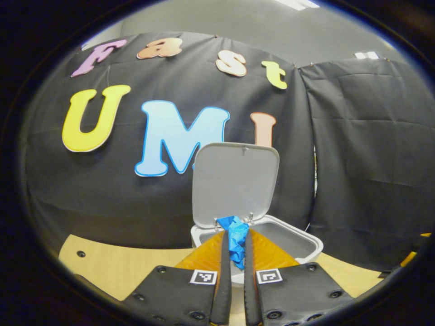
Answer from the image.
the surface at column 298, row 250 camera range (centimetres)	22.5
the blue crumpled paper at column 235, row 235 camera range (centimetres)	11.0
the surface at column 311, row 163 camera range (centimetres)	80.8
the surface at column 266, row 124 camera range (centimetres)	76.4
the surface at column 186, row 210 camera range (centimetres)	57.0
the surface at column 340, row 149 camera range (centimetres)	64.6
